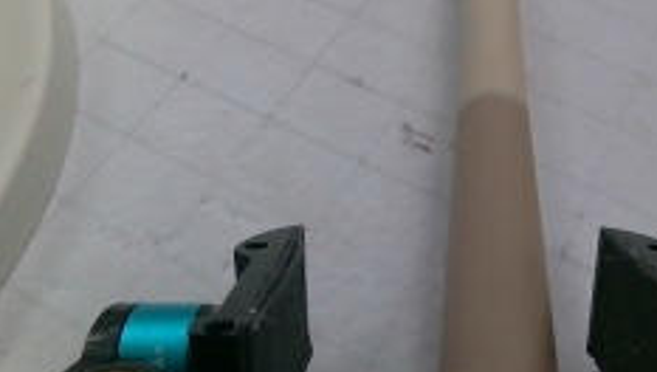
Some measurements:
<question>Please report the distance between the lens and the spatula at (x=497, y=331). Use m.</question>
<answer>0.083</answer>
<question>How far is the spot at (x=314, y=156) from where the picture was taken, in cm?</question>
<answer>13.5</answer>
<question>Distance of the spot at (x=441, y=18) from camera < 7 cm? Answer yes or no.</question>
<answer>No</answer>
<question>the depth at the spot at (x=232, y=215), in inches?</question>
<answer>5.0</answer>
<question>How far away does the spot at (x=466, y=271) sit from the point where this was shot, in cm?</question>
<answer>9.1</answer>
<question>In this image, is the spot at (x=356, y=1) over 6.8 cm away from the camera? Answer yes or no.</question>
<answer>Yes</answer>
